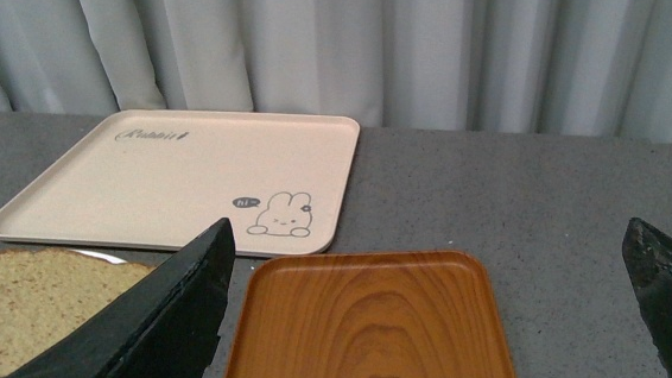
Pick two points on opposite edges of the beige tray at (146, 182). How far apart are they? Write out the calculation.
Physical size ~ 38.0 cm
Edge pixels: (41, 175), (344, 188)
Apparent size = sqrt((344 - 41)**2 + (188 - 175)**2) = 303 px
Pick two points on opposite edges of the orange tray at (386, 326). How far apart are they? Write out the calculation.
Physical size ~ 22.1 cm
Edge pixels: (238, 326), (501, 326)
Apparent size = 501 - 238 = 263 px
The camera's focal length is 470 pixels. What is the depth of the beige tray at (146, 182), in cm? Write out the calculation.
Distance from the camera = focal length * physical size / apparent size = 470 * 38.0 / 303 = 58.9 cm
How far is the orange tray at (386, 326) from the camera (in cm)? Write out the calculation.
Distance from the camera = focal length * physical size / apparent size = 470 * 22.1 / 263 = 39.5 cm
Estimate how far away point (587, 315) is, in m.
0.41
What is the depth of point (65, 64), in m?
0.68
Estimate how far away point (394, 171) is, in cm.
59.6
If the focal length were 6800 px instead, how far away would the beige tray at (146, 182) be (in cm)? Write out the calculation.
Distance from the camera = focal length * physical size / apparent size = 6800 * 38.0 / 303 = 852.8 cm
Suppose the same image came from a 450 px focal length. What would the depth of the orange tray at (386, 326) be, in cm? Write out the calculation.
Distance from the camera = focal length * physical size / apparent size = 450 * 22.1 / 263 = 37.8 cm
